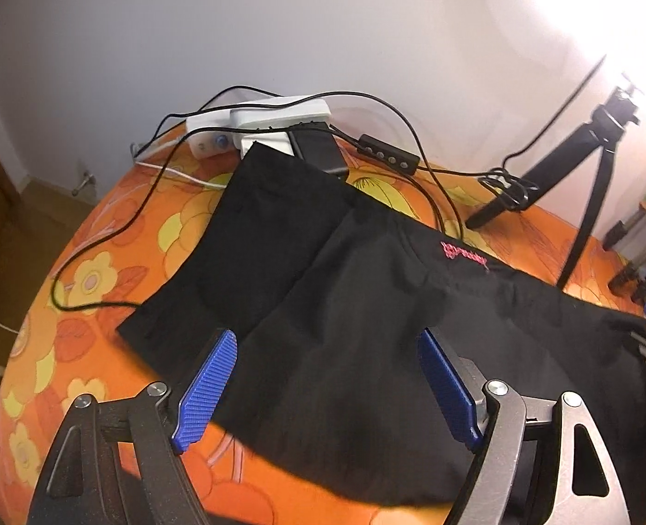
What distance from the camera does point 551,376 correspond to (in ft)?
0.47

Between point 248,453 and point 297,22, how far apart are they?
354mm

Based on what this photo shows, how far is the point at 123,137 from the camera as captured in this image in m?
0.40

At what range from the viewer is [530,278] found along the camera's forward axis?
205 mm

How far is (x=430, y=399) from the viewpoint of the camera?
14.7 cm

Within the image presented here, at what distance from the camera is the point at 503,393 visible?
66 mm

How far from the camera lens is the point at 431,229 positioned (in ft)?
0.74

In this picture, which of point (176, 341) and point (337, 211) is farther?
point (337, 211)

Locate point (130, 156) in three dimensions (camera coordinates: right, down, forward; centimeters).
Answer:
(-37.9, -20.4, 43.8)

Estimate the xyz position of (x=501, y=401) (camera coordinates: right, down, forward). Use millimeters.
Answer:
(51, 40, 63)

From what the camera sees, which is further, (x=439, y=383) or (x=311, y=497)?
(x=311, y=497)

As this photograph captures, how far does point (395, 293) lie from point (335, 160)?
4.78 inches

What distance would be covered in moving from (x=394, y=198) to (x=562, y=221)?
250 mm

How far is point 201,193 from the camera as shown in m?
0.26

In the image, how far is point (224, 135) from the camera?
0.25 m

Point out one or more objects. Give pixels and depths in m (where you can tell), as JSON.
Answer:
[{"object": "inline switch", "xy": [389, 153], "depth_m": 0.265}, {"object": "small black tripod", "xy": [603, 171]}, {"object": "white power strip", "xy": [278, 119], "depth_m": 0.222}, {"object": "small pink logo", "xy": [458, 251], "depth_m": 0.216}, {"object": "orange floral cloth", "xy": [102, 271], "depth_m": 0.202}]

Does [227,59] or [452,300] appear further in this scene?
[227,59]

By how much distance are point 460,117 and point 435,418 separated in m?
0.27
